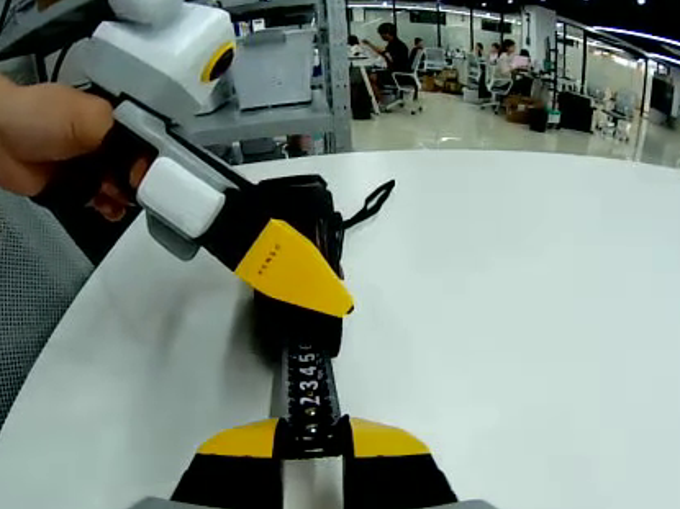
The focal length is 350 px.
**Question:** Tell me which of point (589,184) and the blade near (307,380) is more distant from the lens.
**Answer:** point (589,184)

**Question:** Tell me the distance between point (281,274) and the blade near (307,380). A rough figure will do.
**Answer:** ~5 centimetres

**Question:** dist point (412,125) to point (74,241)? A rough figure will do.
**Answer:** ~388 centimetres

